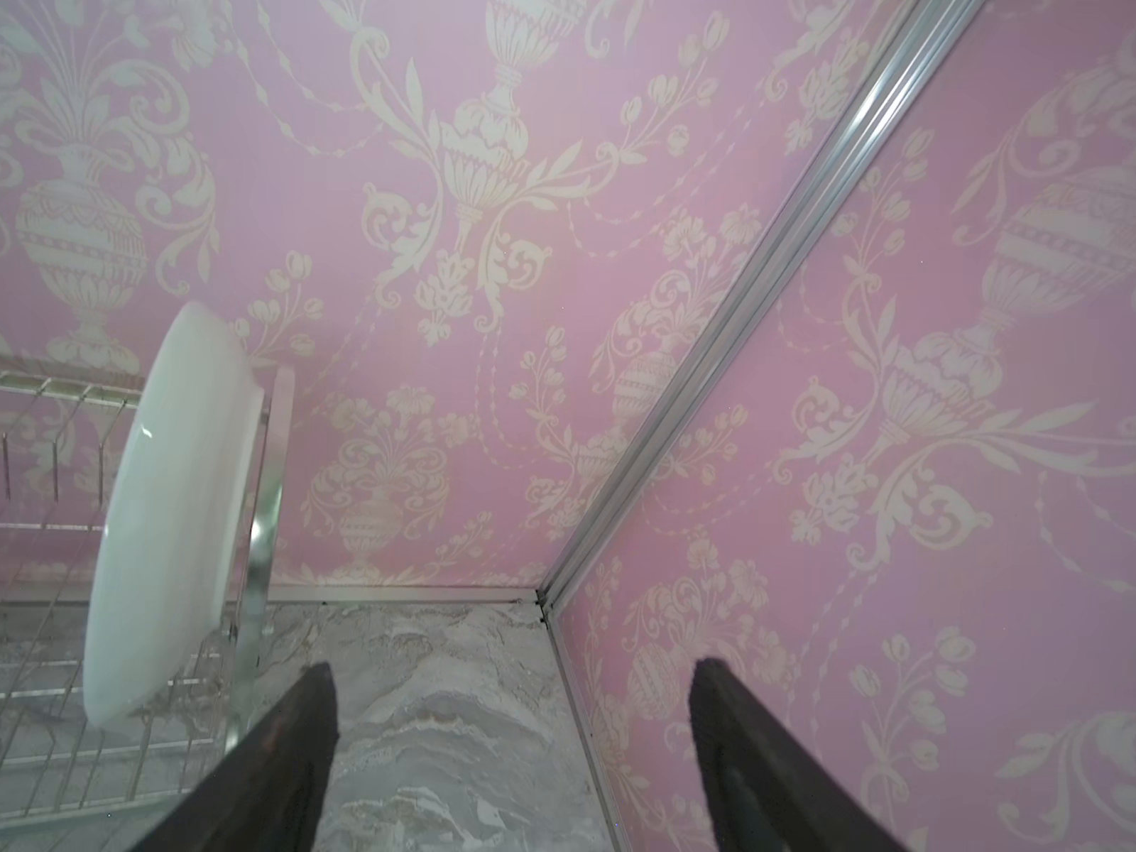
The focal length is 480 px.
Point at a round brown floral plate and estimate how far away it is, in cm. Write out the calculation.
Position in the image: (174, 516)
Endpoints: (108, 507), (237, 535)
Span in the image = sqrt((237 - 108)**2 + (535 - 507)**2) = 132 px
Real span ~ 5.4 cm
Distance = focal length * real span / span in the image = 480 * 5.4 / 132 = 19.6 cm
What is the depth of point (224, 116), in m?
0.347
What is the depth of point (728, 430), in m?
0.563
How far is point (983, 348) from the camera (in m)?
0.363
